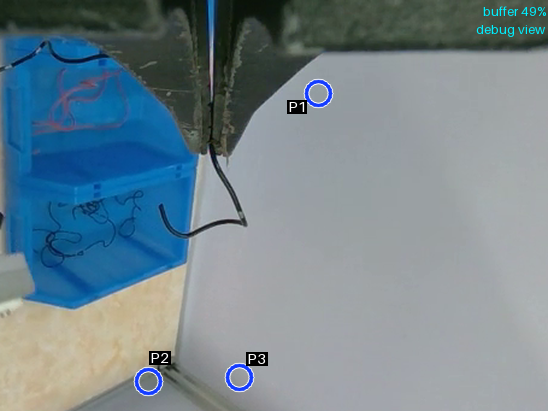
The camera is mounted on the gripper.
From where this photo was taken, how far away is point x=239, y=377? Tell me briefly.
I'd estimate 39.2 inches.

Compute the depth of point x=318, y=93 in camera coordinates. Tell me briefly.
31.8 inches, roughly.

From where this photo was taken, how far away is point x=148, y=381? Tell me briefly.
Close to 41.4 inches.

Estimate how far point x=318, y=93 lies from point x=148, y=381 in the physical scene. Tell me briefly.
Around 26.4 inches, point to point.

